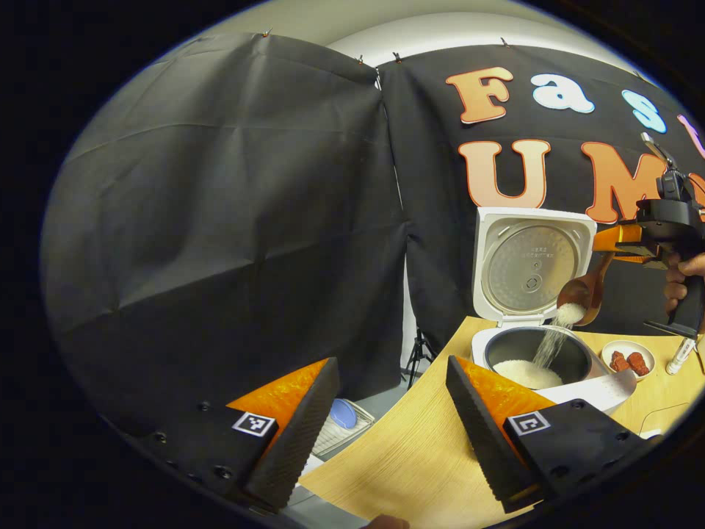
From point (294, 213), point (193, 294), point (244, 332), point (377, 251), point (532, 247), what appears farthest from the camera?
point (377, 251)

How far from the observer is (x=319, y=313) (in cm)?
71.6

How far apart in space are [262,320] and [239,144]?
519 millimetres

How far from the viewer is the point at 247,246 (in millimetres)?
533

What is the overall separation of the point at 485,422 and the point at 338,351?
2.563ft

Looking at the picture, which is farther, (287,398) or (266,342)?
(266,342)

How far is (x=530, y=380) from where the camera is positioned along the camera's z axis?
0.309 meters

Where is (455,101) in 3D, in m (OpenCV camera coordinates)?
(0.383, -0.768, 0.671)

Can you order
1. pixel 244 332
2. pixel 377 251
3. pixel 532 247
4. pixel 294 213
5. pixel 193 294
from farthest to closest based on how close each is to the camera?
pixel 377 251 > pixel 294 213 > pixel 244 332 > pixel 193 294 > pixel 532 247

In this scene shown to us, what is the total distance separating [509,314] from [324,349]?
0.580 m

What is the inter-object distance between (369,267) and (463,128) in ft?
2.399

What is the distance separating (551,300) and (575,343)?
12.0 cm

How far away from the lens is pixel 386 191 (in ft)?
2.969

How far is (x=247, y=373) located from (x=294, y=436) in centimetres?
62.0

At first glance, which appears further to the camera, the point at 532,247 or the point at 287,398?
the point at 532,247

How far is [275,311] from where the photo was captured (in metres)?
0.607

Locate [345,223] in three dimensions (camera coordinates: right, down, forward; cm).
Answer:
(-2.5, -15.2, 76.2)

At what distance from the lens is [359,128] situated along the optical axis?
2.507ft

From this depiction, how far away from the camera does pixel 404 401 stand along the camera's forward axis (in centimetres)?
40.5

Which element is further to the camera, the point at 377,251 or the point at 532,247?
the point at 377,251

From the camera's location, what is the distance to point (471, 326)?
2.322 feet

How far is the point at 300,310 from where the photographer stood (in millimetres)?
666

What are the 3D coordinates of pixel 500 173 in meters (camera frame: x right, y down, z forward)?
(0.507, -0.373, 0.649)
